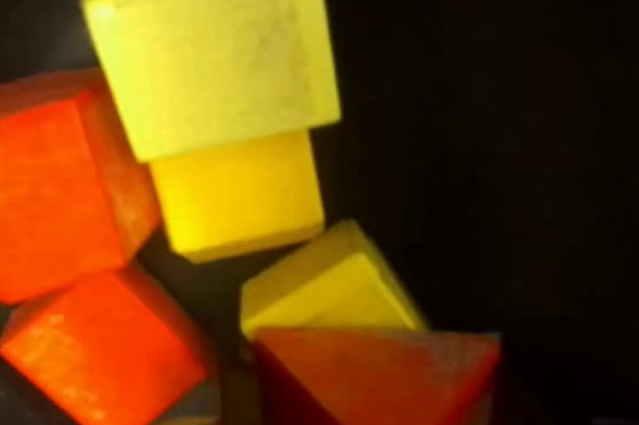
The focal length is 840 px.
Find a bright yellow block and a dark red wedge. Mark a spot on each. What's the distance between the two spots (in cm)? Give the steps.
Bright yellow block: pixel (241, 201), depth: about 14.7 cm
Dark red wedge: pixel (396, 407), depth: about 13.4 cm
Difference across the image: about 4.3 cm
Depth difference = 14.7 - 13.4 = 1.3 cm
Distance = sqrt(difference across the image^2 + depth difference^2) = sqrt(4.3^2 + 1.3^2) = 4.5 cm
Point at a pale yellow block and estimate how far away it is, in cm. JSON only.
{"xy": [218, 63], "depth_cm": 12.4}
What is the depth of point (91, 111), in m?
0.139
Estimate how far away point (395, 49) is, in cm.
15.5
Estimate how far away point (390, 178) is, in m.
0.167
